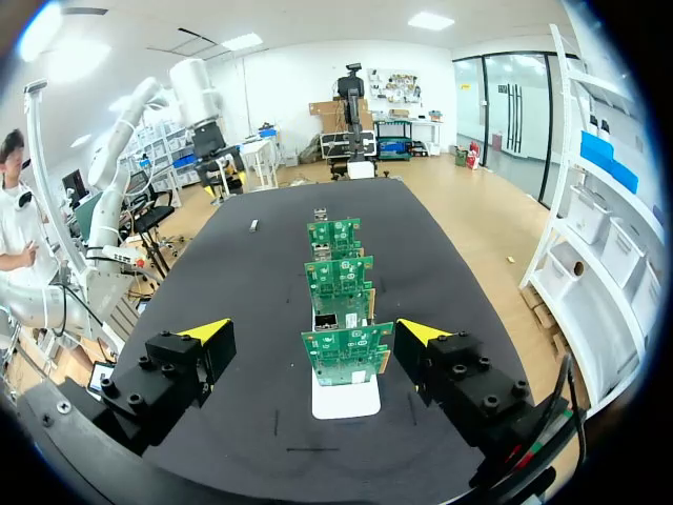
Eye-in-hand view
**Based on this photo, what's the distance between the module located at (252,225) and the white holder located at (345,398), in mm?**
About 499 millimetres, straight-line.

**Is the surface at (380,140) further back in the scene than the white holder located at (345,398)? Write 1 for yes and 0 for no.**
1

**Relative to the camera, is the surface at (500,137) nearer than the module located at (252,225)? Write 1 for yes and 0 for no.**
0

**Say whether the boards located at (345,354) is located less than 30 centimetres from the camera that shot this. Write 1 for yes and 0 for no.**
1

